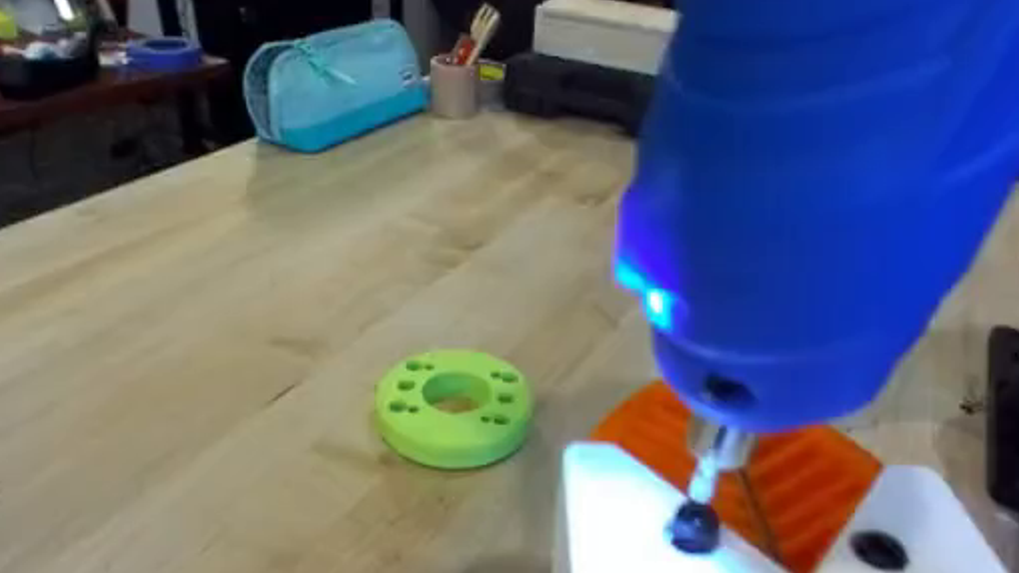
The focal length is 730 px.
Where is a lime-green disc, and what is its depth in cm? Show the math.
Position in the image: (451, 395)
Edge pixels: (375, 409), (531, 409)
Size in the image = 531 - 375 = 156 px
Actual size ≈ 8.8 cm
Distance from the camera = focal length × actual size / size in the image = 730 × 8.8 / 156 = 41.2 cm
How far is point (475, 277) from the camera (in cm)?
57.9
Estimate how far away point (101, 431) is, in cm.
40.9
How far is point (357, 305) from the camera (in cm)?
53.4
